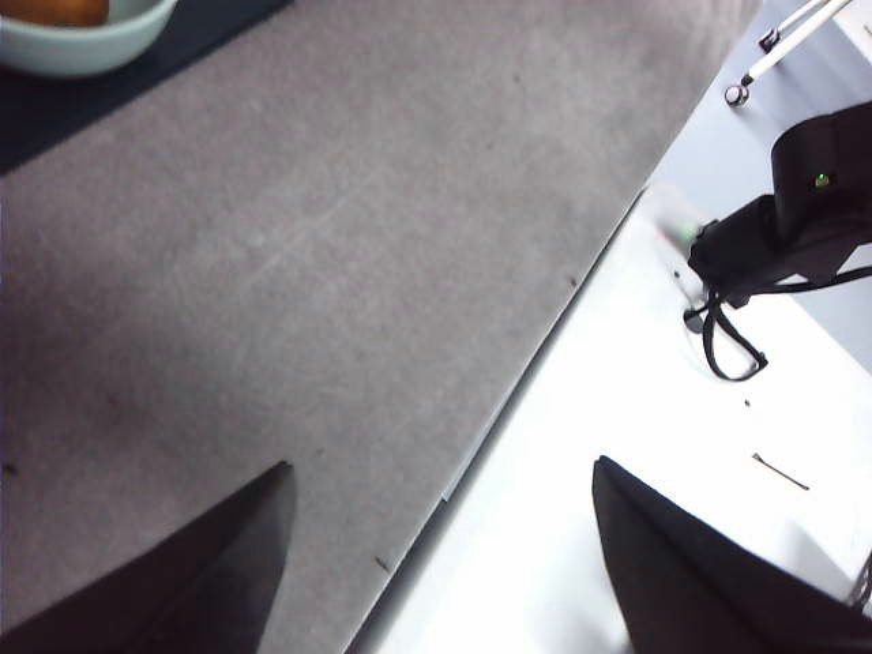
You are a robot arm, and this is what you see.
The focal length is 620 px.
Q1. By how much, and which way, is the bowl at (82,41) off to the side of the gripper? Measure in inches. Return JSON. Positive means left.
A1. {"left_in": 5.9}

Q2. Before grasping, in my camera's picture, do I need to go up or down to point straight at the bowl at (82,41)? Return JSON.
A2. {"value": "up"}

